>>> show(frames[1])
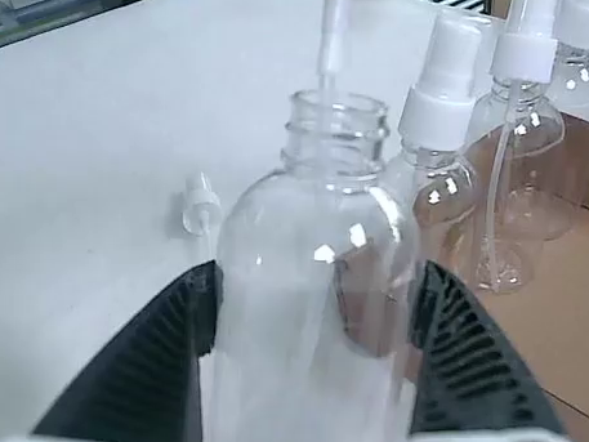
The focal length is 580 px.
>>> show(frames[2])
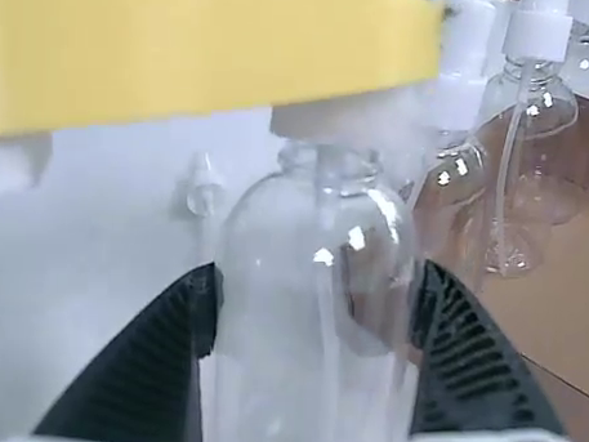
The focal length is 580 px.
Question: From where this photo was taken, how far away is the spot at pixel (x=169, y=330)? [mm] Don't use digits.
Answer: one hundred nine millimetres

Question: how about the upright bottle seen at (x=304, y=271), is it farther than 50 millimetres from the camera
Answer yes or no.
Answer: yes

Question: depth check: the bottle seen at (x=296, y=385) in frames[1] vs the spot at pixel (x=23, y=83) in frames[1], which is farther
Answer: the spot at pixel (x=23, y=83) in frames[1]

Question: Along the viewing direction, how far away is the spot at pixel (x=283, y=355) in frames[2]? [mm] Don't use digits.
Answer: one hundred twenty-five millimetres

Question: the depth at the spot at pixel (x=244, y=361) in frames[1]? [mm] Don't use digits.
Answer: one hundred twenty-four millimetres

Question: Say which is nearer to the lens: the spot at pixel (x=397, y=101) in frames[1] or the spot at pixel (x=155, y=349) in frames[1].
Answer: the spot at pixel (x=155, y=349) in frames[1]

